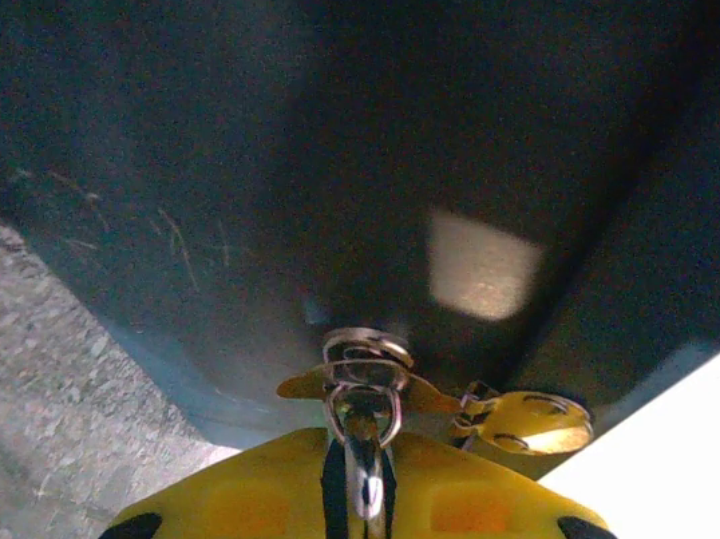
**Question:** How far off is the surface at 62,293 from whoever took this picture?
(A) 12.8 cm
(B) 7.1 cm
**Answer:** (B)

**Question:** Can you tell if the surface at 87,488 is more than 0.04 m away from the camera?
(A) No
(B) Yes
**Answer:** (B)

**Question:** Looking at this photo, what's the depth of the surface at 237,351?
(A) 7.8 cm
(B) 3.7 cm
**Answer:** (A)

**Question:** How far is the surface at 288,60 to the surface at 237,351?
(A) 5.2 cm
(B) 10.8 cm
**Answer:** (A)

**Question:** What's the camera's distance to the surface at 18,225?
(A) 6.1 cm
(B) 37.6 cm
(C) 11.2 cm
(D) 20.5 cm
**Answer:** (A)

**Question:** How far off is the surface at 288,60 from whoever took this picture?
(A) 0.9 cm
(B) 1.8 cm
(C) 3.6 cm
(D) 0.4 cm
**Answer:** (C)

